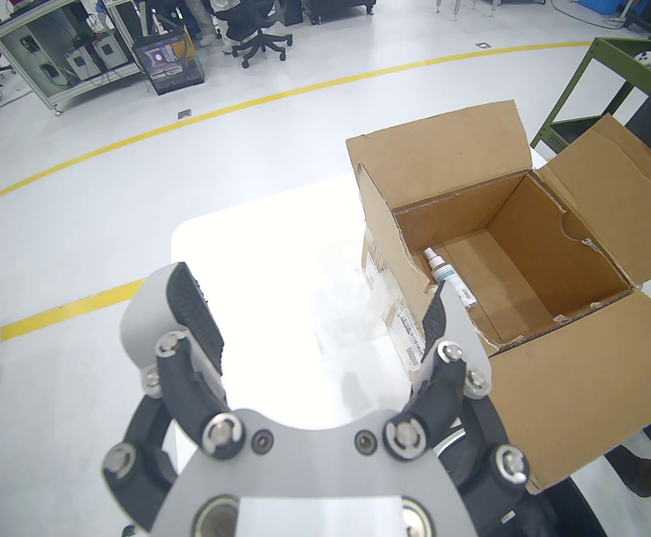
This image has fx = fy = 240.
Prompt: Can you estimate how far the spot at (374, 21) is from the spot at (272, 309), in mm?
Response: 3739 millimeters

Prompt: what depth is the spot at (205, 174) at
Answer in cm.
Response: 160.7 centimeters

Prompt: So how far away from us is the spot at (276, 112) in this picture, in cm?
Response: 187.7 centimeters

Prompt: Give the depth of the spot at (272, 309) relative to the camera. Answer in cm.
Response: 49.5 centimeters

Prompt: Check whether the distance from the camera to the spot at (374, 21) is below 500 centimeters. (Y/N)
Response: Y

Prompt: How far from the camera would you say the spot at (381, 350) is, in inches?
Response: 17.3 inches

